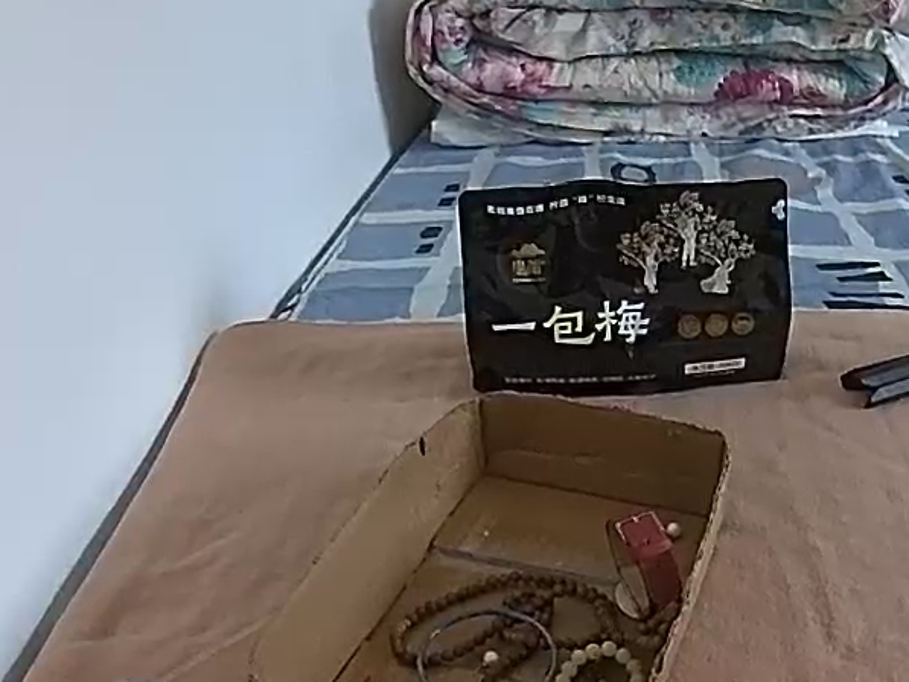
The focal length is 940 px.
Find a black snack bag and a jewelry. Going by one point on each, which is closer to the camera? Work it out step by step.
Black snack bag: at (594, 286), depth ≈ 65.6 cm
Jewelry: at (594, 652), depth ≈ 44.9 cm
Comparison: 44.9 < 65.6
Closer to the camera: jewelry
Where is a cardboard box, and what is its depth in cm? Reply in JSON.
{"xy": [526, 480], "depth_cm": 59.6}
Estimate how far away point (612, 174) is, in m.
1.164
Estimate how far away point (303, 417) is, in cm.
68.1
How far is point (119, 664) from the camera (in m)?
0.470
